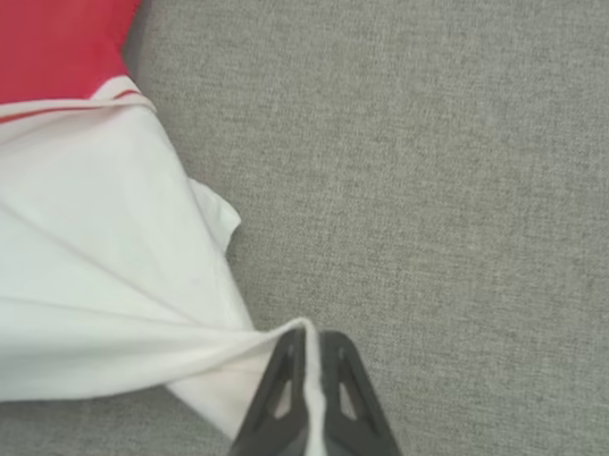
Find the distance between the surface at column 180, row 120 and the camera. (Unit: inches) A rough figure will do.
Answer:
8 inches.
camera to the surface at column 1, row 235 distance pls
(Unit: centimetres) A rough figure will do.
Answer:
14 centimetres.
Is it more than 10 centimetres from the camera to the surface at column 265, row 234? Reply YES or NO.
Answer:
YES.
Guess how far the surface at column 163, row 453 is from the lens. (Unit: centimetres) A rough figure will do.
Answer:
16 centimetres.
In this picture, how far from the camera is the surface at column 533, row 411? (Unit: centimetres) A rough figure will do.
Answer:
17 centimetres.
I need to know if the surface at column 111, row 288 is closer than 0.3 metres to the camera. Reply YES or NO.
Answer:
YES.
